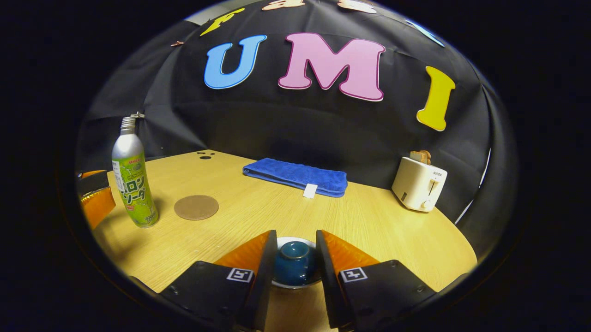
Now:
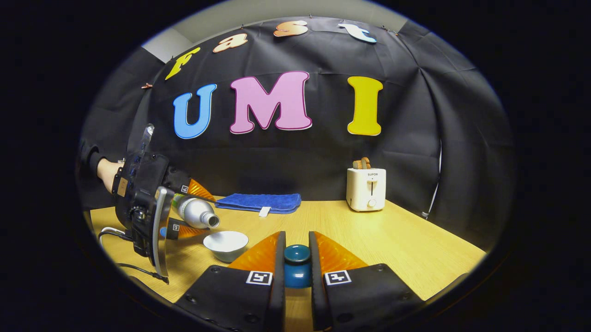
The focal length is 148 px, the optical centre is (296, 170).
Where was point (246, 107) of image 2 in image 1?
[304, 62]
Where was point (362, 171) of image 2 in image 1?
[428, 167]
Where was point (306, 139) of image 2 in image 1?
[370, 112]
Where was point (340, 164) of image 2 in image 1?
[395, 150]
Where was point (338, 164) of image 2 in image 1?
[393, 150]
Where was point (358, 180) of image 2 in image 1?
[423, 176]
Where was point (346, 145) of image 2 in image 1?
[411, 131]
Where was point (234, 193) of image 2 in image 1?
[266, 157]
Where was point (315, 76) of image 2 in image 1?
[391, 53]
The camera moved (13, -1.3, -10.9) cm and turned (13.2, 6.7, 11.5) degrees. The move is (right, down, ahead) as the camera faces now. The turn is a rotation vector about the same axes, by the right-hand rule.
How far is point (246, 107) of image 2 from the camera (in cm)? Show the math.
Match in image 1: (304, 62)
Lens distortion: too large to triangulate
Depth by eye ≈ 60.9 cm
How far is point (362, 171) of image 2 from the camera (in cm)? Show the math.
Match in image 1: (428, 167)
Lens distortion: too large to triangulate
Depth by eye ≈ 46.8 cm
